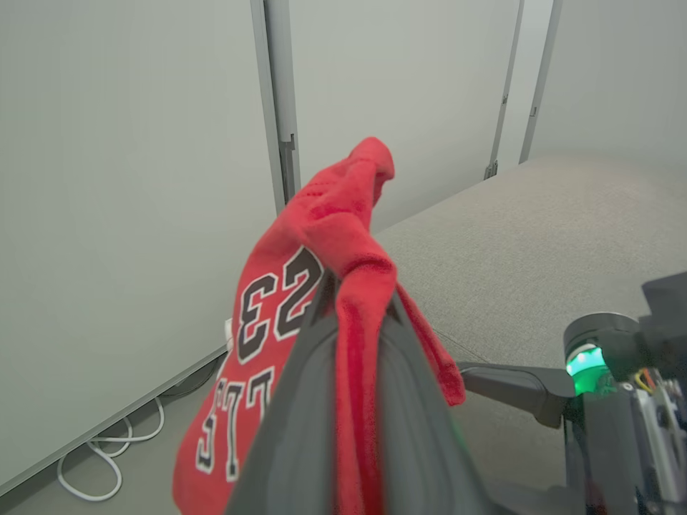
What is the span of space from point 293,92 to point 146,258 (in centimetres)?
41.8

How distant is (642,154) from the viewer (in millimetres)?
1091

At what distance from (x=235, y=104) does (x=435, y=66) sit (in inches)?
25.19

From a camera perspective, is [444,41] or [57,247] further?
[444,41]

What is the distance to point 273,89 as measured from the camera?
2.220ft

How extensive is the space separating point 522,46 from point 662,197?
85.1 cm

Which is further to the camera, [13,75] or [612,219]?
[612,219]

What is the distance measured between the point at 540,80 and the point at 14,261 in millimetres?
1588

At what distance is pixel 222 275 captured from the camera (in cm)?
73.5

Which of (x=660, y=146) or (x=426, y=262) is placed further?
(x=660, y=146)

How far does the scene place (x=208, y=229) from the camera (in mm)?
676

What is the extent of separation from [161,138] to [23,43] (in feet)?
0.625

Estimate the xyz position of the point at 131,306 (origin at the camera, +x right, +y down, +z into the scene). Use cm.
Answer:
(-36.6, 8.5, 61.8)

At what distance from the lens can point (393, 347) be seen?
2.82 inches

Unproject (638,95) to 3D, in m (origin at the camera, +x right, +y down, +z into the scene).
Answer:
(0.969, -0.533, 1.041)

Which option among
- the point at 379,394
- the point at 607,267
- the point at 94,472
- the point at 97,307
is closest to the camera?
the point at 379,394

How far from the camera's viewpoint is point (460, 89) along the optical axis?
43.33 inches

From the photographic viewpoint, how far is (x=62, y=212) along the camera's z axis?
1.635ft

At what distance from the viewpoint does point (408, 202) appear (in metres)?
1.146

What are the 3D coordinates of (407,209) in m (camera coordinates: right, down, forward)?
(0.216, -0.163, 1.156)

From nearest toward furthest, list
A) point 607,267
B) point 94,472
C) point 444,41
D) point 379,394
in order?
point 379,394 < point 607,267 < point 94,472 < point 444,41

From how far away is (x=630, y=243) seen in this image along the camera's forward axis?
0.555 meters

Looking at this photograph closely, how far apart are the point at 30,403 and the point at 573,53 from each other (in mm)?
1717
